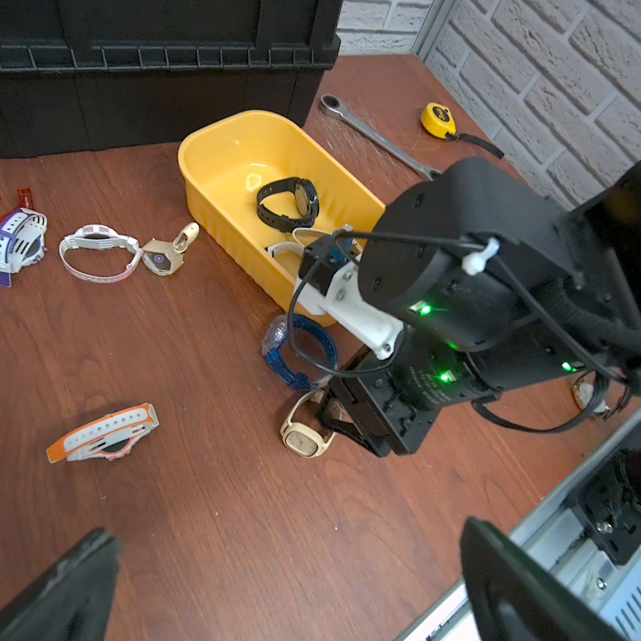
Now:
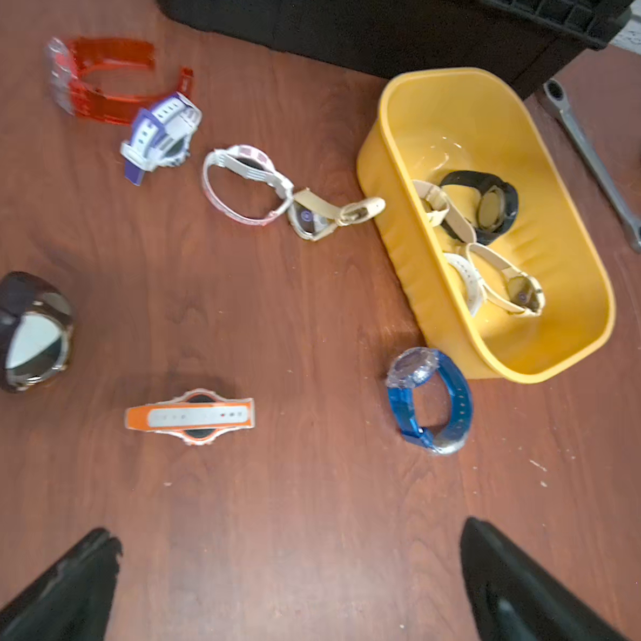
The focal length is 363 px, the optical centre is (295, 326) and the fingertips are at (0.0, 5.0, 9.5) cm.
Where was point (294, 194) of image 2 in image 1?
[142, 246]
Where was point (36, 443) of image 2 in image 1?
out of view
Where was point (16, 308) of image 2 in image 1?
out of view
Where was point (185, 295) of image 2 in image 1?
[76, 352]
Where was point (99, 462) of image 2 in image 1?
[39, 504]
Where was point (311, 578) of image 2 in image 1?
[249, 523]
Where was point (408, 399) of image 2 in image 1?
[278, 356]
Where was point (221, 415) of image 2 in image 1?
[122, 420]
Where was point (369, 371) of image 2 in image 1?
[249, 351]
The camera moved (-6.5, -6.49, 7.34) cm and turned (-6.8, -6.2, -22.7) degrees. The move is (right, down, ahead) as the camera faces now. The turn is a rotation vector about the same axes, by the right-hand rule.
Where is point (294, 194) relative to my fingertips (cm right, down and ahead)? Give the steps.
Same point in image 1: (142, 246)
Lens distortion: small
With the camera's turn undone = (142, 246) rotated by (6.8, 6.2, 22.7) degrees = (231, 157)
Disparity in x = 231 - 294 = -63 px
Pixels from centre = 231 - 295 = -64 px
Depth = (focal length × move right - pixels from centre × move ahead) / disparity = (363 × (-6.5) - (-64) × 7.34) / (-63) = (-2359.5 - (-469.76)) / (-63) = -1889.74 / (-63) = 30.0 cm
Right of the camera ≈ -0.1 cm
Down from the camera ≈ -10.2 cm
Offset = (right, down, depth) - fingertips = (-0.1, -10.2, 30.0) - (0.0, 5.0, 9.5) = (-0.1, -15.2, 20.5) cm
Between the fingers? no
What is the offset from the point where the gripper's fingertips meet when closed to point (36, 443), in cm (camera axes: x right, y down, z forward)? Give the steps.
Same point in image 1: out of view, so can't triangulate
Estimated depth ≈ 21.6 cm
Right of the camera ≈ -15.5 cm
Down from the camera ≈ 6.5 cm
Offset = (right, down, depth) - fingertips = (-15.5, 6.5, 21.6) - (0.0, 5.0, 9.5) = (-15.5, 1.5, 12.1) cm
Between the fingers? no
